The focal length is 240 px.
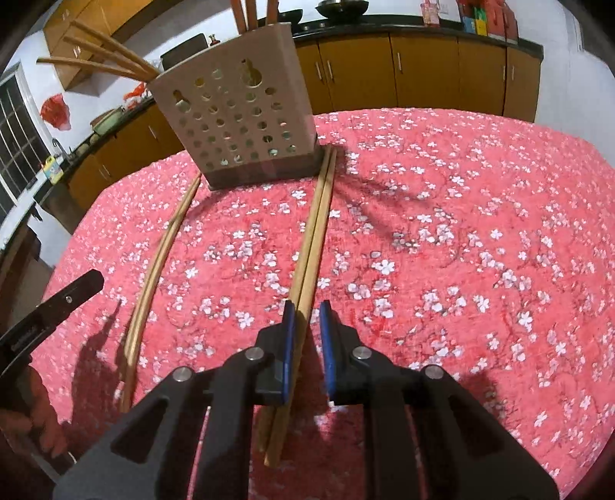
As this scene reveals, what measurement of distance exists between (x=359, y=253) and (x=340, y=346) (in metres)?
0.078

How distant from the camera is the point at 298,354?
4.66 inches

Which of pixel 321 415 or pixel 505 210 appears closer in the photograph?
pixel 321 415

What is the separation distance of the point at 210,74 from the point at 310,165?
0.123 meters

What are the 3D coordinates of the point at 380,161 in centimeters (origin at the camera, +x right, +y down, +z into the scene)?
(7.1, -8.5, 20.7)

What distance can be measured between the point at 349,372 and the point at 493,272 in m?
0.118

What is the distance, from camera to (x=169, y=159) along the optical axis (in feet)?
1.182

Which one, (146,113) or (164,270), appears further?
(146,113)

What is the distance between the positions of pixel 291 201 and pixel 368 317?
11.8 cm

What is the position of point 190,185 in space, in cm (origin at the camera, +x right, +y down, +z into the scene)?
(-14.5, -8.1, 26.1)

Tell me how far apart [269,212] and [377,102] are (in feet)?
4.183

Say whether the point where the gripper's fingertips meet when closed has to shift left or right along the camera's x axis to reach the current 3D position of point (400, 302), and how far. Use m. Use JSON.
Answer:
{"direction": "right", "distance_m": 0.052}

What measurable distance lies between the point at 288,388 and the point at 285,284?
8.6cm

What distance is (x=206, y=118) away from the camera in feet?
0.562

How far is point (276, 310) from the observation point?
0.458ft

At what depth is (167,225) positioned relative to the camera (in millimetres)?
229

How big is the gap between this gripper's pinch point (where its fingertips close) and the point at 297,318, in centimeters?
0.7

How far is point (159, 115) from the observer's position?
1.106m

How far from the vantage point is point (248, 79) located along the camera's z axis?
14.1 centimetres

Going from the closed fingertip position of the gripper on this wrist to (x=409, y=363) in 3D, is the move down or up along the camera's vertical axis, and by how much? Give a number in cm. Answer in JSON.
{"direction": "down", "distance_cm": 2.1}

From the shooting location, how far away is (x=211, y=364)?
125mm

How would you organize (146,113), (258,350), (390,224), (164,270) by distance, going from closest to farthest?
(258,350) → (390,224) → (164,270) → (146,113)

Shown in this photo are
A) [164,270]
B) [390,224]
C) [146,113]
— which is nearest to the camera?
[390,224]

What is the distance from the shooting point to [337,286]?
0.140 meters

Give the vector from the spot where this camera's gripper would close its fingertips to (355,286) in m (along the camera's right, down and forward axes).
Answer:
(0.028, -0.015, 0.008)

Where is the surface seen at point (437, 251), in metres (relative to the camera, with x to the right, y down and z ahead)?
(0.085, 0.001, 0.137)
